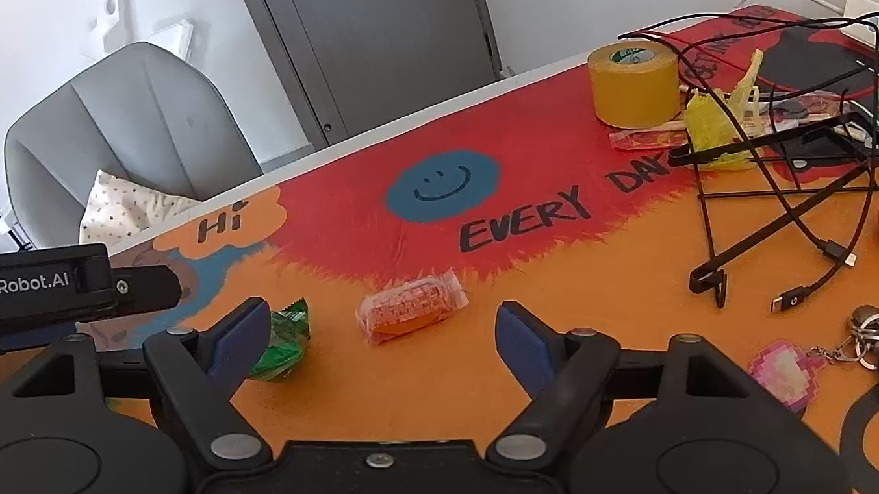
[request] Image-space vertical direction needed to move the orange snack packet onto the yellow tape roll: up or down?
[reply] up
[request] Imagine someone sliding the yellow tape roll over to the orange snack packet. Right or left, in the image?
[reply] left
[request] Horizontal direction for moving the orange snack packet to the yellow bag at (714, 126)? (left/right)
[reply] right
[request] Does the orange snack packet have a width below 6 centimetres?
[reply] Yes.
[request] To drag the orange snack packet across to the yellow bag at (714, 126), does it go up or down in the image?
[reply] up
